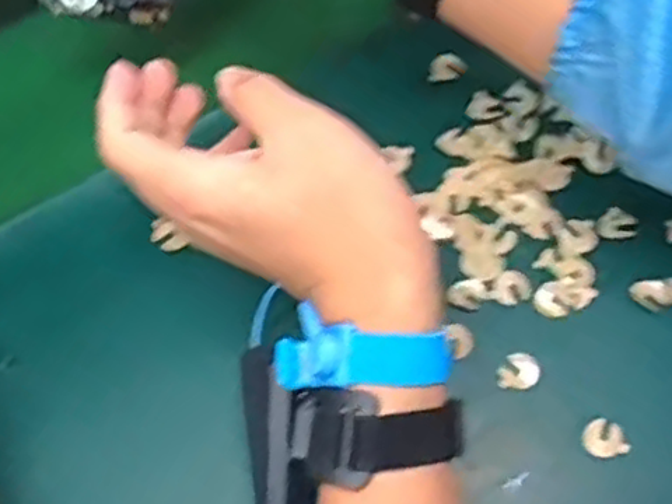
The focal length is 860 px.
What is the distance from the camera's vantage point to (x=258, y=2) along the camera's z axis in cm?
53.2

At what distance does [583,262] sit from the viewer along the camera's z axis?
440 millimetres

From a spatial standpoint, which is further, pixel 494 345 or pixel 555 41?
pixel 494 345

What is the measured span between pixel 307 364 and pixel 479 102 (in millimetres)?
223

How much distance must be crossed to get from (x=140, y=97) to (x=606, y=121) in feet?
0.678

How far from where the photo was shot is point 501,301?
43.4 centimetres

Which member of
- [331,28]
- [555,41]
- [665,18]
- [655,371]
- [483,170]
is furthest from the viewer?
[331,28]

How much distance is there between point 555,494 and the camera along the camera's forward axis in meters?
0.393

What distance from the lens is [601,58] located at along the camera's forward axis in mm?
366

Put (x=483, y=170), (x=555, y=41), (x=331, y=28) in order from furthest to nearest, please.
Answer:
(x=331, y=28)
(x=483, y=170)
(x=555, y=41)

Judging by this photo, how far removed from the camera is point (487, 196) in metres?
0.460

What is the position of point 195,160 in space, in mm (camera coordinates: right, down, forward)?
(-55, -36, 333)

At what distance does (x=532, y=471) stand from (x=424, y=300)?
12.2cm

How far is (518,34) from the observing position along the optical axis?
39.0 centimetres

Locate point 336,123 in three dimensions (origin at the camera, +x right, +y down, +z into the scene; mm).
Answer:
(0, -50, 335)

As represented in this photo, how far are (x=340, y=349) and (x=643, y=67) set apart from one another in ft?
0.559

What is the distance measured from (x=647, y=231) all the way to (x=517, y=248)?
0.070 meters

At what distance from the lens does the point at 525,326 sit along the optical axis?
1.405 ft

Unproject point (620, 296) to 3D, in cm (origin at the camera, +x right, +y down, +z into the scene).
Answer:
(14.5, 2.2, 43.6)

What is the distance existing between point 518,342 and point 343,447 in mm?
142

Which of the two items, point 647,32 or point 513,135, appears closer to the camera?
point 647,32

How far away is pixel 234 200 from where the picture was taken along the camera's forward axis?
0.324m
